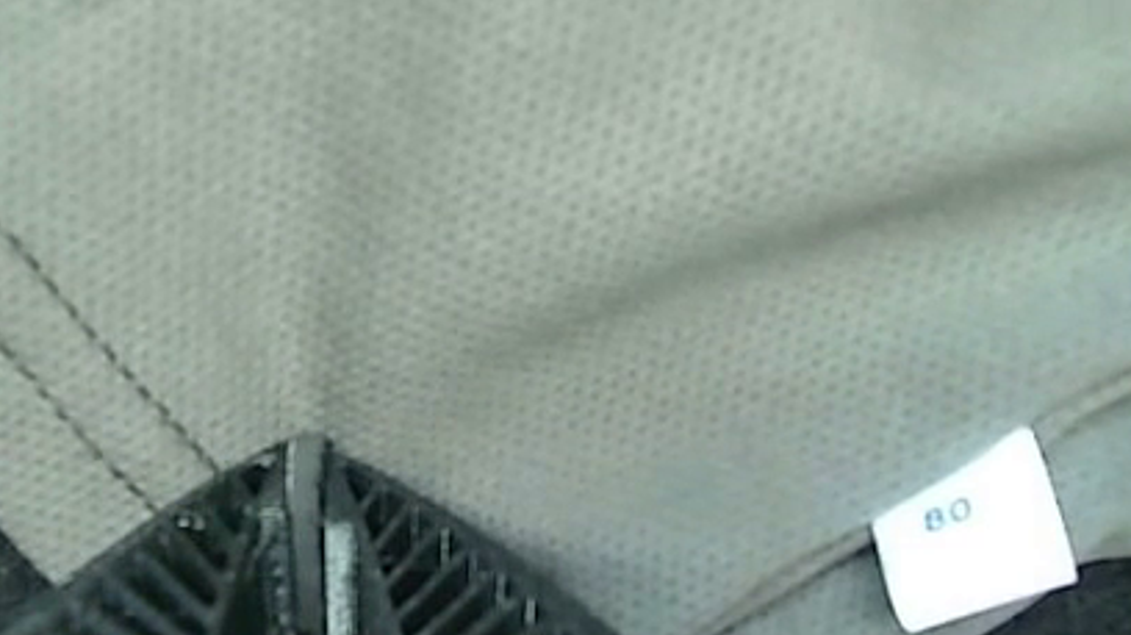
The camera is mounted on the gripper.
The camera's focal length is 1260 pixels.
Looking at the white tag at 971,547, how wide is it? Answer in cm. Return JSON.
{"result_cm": 2}
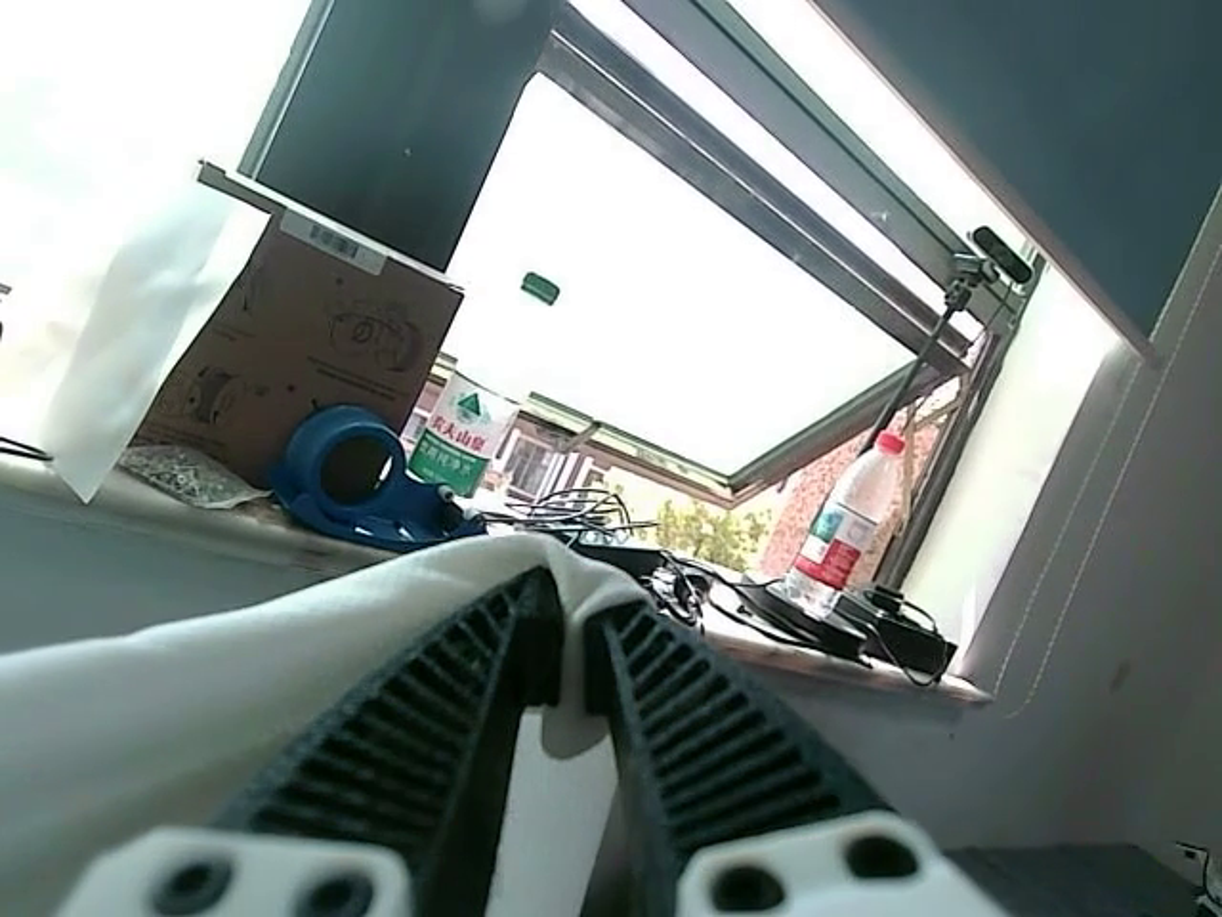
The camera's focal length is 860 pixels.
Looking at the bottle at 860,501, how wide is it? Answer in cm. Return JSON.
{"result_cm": 8}
